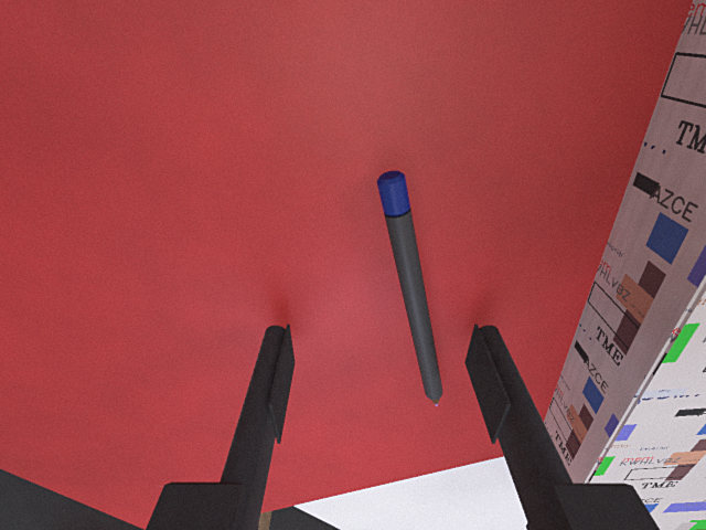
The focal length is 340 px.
Q: Give me the range from the camera to the pen at column 410, row 277.
A. 0.039 metres
B. 0.188 metres
C. 0.066 metres
D. 0.111 metres
A: D. 0.111 metres
Q: Compute the depth of point column 68, row 294 in camera coordinates.
A. 0.126 metres
B. 0.032 metres
C. 0.063 metres
A: A. 0.126 metres
Q: Measure point column 324, row 129 to the pen at column 410, row 277, straight line.
A. 0.052 metres
B. 0.032 metres
A: A. 0.052 metres
Q: How far off is point column 324, row 129 from whoever took this picture?
A. 0.144 metres
B. 0.093 metres
A: B. 0.093 metres
